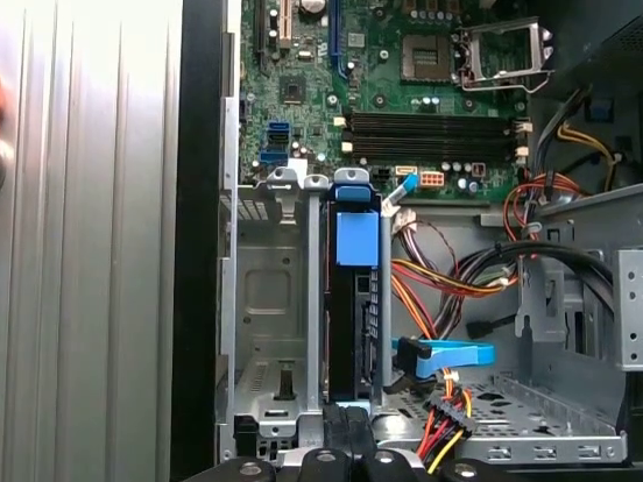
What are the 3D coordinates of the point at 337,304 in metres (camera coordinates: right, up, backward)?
(0.008, -0.031, -0.228)

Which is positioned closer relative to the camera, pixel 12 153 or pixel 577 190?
pixel 577 190

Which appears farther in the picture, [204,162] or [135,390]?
[135,390]

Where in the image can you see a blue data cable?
[442,356]

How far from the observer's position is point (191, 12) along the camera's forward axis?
21.3 cm

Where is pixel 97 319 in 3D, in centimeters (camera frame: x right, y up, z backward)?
(-18.2, -6.4, -36.8)

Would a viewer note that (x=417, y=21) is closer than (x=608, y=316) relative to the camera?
No

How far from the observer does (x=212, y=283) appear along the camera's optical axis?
0.205 m

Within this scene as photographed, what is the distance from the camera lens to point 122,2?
387 millimetres

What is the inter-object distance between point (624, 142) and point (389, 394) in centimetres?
29.8

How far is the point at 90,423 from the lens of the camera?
14.24 inches

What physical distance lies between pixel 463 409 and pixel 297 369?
5.84 inches

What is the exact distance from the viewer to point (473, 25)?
38.7cm

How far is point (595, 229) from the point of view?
29.9 centimetres

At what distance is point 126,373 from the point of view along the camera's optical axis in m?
0.367

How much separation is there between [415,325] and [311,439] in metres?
0.182

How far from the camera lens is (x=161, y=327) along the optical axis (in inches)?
14.61

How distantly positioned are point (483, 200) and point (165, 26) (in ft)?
1.003
